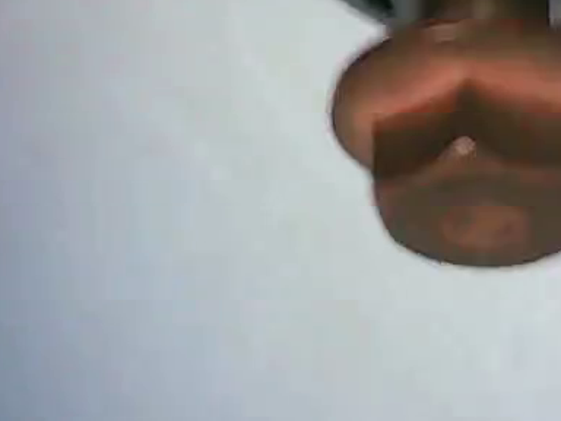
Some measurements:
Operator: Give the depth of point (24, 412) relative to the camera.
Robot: approximately 28.7 cm
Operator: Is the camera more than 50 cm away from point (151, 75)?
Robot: no
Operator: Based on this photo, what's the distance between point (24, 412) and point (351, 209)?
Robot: approximately 16.1 cm
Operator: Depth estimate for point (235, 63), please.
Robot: approximately 25.5 cm
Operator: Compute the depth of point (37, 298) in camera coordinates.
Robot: approximately 28.1 cm
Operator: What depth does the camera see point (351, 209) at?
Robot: approximately 25.2 cm
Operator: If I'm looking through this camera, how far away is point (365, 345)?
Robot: approximately 25.6 cm
